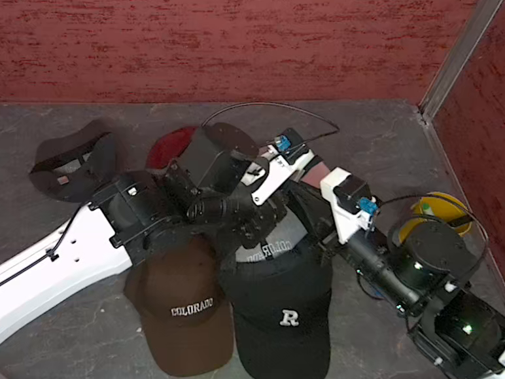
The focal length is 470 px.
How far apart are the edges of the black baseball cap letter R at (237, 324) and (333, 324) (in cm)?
18.0
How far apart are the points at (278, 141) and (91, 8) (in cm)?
66.6
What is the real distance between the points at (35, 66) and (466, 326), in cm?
102.3
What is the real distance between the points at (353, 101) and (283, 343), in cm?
67.8
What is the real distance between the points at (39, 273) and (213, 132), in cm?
21.3
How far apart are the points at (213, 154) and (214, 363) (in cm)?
52.3
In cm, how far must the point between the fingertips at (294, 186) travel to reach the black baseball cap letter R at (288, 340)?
34.9
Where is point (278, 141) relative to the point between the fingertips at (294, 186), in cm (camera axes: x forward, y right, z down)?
-12.7, -4.7, -6.1
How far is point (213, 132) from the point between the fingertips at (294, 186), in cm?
22.4
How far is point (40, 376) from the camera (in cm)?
82.3
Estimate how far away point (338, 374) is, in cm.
82.8
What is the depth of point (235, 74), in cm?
118.4
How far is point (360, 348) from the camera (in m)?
0.854
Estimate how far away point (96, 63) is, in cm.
116.1
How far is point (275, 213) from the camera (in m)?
0.559
